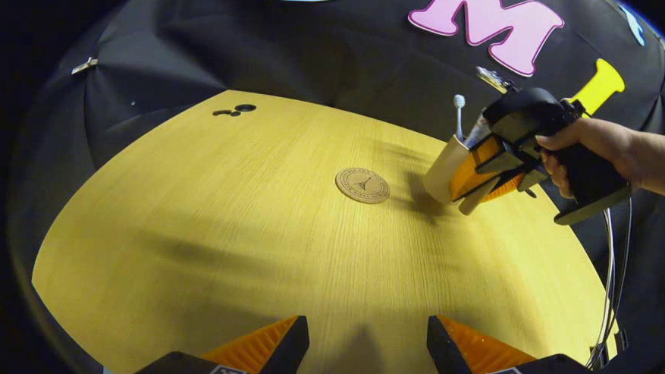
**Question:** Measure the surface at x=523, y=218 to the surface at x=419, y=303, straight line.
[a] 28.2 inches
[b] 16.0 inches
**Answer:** b

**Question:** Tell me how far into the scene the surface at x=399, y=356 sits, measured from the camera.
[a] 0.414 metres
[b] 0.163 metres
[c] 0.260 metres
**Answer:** b

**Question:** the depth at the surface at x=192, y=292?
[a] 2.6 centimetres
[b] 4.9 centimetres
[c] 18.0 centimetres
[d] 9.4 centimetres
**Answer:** c

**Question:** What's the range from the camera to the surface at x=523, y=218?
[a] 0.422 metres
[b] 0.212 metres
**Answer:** a

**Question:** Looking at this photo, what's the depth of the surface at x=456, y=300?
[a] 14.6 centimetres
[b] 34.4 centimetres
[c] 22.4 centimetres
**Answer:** c

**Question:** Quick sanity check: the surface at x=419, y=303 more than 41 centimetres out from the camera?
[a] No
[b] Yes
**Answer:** a

